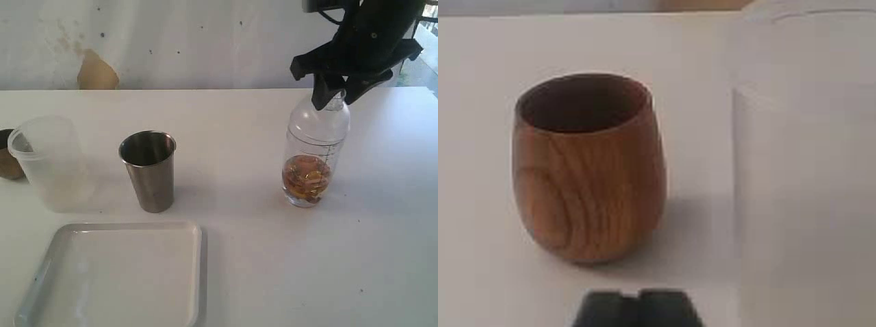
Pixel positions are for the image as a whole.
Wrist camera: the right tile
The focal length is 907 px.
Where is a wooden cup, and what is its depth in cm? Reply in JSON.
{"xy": [590, 170], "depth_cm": 40.4}
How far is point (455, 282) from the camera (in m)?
0.44
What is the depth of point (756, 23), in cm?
34.6
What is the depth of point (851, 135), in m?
0.31
